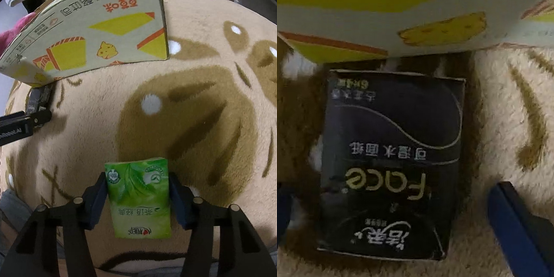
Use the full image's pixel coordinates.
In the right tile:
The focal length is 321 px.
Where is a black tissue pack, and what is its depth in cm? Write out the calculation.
Position in the image: (392, 168)
Endpoints: (319, 160), (459, 169)
Span in pixels = sqrt((459 - 319)**2 + (169 - 160)**2) = 140 px
True span ~ 4.6 cm
Depth = focal length * true span / span in pixels = 321 * 4.6 / 140 = 10.5 cm
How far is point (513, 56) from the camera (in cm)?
12.5
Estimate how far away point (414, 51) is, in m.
0.114
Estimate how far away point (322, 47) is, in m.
0.101
